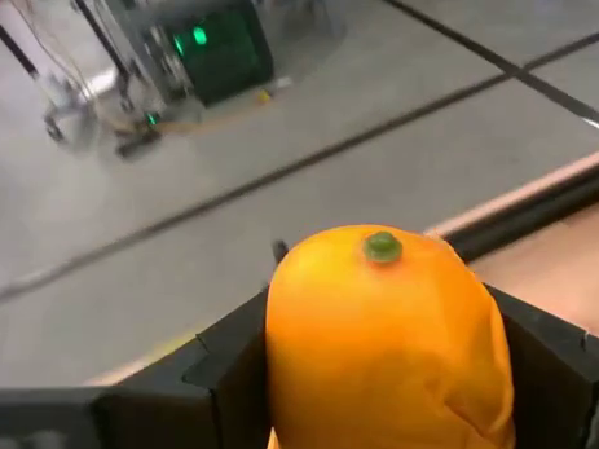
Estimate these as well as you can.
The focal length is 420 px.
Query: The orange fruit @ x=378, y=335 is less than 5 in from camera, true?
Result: yes
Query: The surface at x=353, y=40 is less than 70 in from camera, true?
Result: no
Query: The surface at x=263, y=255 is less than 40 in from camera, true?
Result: no
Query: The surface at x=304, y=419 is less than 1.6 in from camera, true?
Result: no
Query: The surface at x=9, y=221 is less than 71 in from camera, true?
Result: no
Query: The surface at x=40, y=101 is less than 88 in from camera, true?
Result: no
